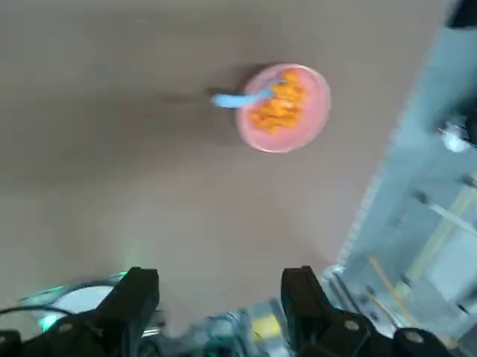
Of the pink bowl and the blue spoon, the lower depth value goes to the blue spoon.
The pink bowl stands 2.4 inches high.
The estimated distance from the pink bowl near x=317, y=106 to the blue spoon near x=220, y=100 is 6.5 inches.
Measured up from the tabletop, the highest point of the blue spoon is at 3.0 inches.
